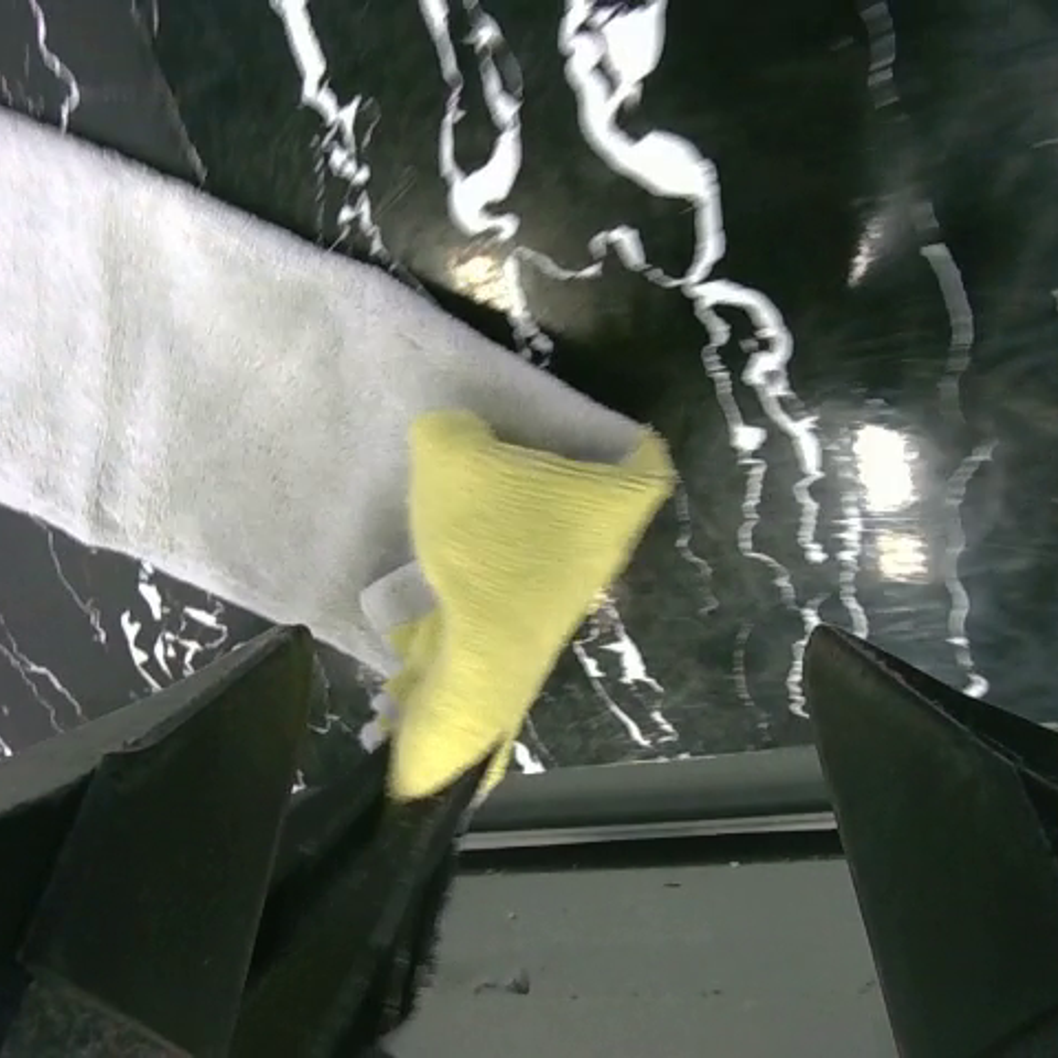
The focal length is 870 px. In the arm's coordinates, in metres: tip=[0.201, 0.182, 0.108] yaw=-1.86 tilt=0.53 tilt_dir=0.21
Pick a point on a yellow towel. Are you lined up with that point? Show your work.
Yellow towel: at (521, 530)
Spot straight below the gripper: (620, 534)
Offset right in the image ~ -0.021 m
Offset up in the image ~ 0.001 m
Image right, in the arm's axes = (cos(yaw), sin(yaw)) = (cos(-1.86), sin(-1.86)) = (-0.285, -0.958)
Image up, in the arm's axes = (-sin(yaw), cos(yaw)) = (0.958, -0.285)
Move = offset right * image right + offset up * image up = -0.021 * (-0.285, -0.958) + 0.001 * (0.958, -0.285) = (0.007, 0.020) m
Goal = tip + move = (0.201, 0.182) + (0.007, 0.020) = (0.208, 0.202) m
Length of the move = sqrt(0.007**2 + 0.020**2) = 0.021 m
Lined up (within 0.02 m)? 0.021 >= 0.02, so no
